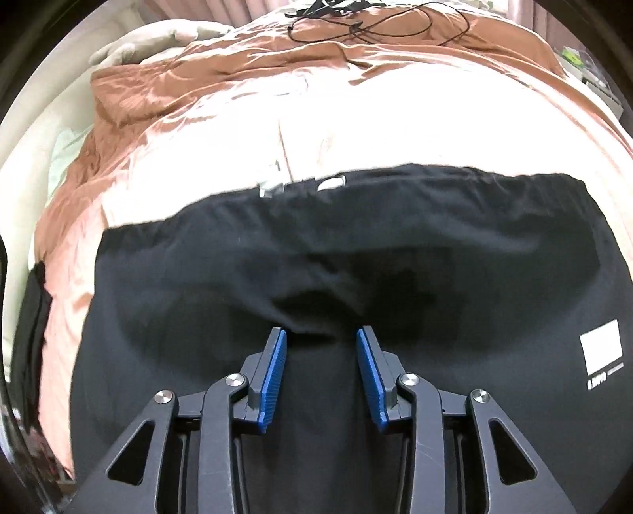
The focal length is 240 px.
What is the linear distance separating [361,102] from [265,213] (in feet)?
0.656

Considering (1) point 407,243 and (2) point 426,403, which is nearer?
(2) point 426,403

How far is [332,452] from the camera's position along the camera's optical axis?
8.9 cm

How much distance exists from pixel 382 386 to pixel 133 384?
0.151 m

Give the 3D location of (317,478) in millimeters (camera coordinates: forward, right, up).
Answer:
(83, -2, -94)

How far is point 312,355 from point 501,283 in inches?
3.88

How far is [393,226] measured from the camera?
11.0 centimetres

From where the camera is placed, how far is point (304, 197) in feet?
0.420

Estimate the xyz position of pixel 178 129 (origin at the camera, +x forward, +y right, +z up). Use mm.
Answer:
(330, -258, 261)

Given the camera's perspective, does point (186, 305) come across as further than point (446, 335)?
Yes

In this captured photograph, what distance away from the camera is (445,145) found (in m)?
0.170

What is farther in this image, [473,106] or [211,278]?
[473,106]

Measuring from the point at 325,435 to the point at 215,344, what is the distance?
7.1 cm

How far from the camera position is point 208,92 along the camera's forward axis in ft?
1.195

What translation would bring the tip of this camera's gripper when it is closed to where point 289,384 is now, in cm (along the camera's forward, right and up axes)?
(-2.3, -1.6, -1.5)

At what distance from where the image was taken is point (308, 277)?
11.6cm

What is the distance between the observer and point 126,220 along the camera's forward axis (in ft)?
0.820

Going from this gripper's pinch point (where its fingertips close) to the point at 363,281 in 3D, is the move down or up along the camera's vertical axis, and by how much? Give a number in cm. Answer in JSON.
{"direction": "up", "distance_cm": 3.3}

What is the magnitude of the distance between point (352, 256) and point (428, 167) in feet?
0.243

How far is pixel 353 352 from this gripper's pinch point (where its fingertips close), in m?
0.025

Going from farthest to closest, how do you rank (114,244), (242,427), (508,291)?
1. (114,244)
2. (508,291)
3. (242,427)

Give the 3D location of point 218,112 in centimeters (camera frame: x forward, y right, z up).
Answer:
(30.9, -16.6, 26.2)

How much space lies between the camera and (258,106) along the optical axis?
279mm

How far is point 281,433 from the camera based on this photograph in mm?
96

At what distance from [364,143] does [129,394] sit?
0.265 m

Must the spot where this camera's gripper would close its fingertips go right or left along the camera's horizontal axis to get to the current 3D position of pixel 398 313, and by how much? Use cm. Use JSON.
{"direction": "right", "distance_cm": 3.4}

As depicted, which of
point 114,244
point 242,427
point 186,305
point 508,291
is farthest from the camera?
point 114,244
